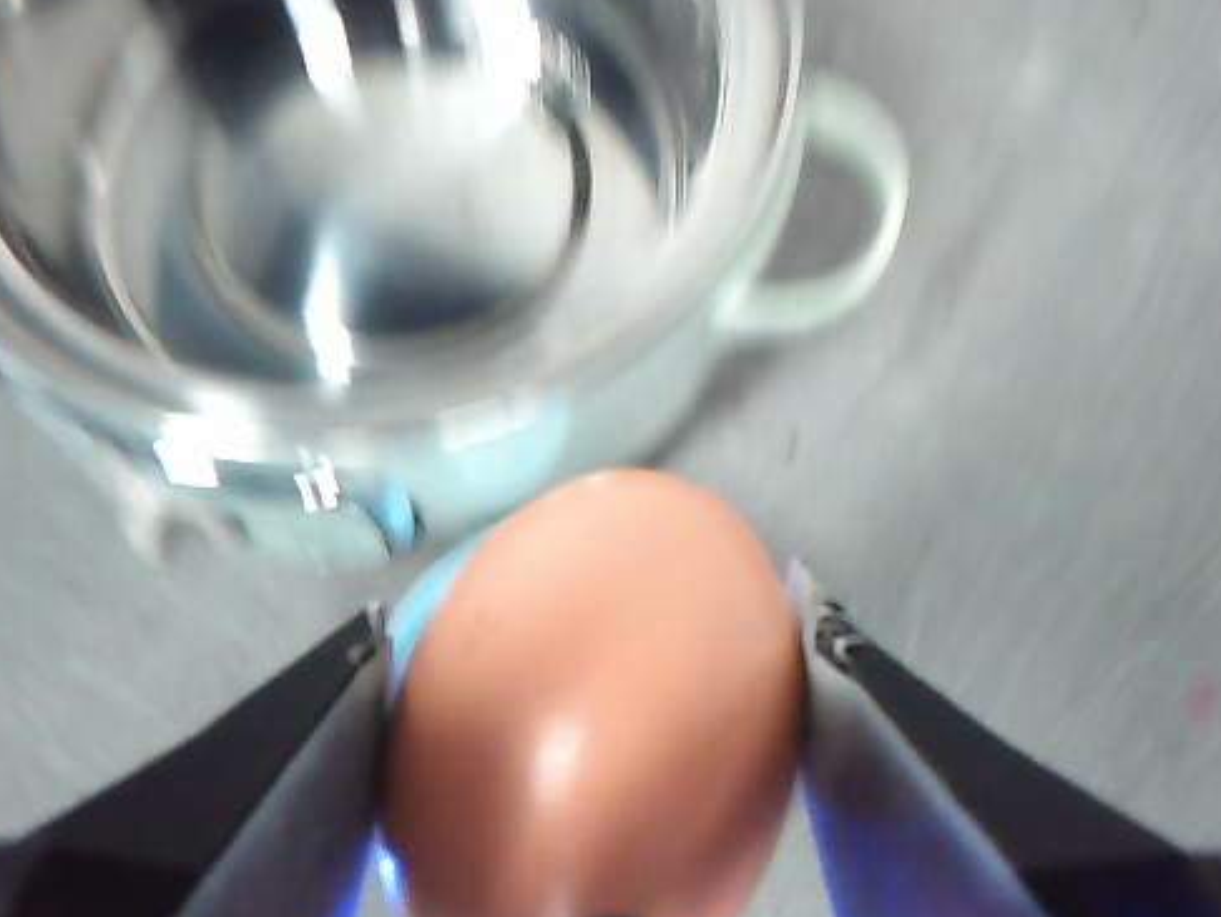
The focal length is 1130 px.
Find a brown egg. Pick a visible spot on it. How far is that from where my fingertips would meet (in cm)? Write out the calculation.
Where the fingertips would meet: pixel (594, 634), depth ≈ 13.4 cm
Brown egg: pixel (601, 714), depth ≈ 10.3 cm
Forward = object depth - fingertip depth = 10.3 - 13.4 = -3.1 cm
Right of the fingertips ≈ 0.1 cm
Down from the fingertips ≈ 0.1 cm
Total distance = √(forward² + right² + down²) = √((-3.1)² + 0.1² + 0.1²) = 3.1 cm
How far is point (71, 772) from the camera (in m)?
0.36
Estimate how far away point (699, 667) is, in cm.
10.8
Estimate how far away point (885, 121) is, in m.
0.44
